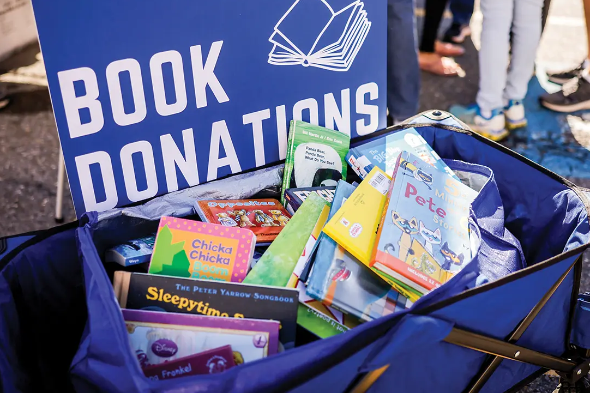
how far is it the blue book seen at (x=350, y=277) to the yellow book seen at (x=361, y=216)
My estimate is 10.0 centimetres.

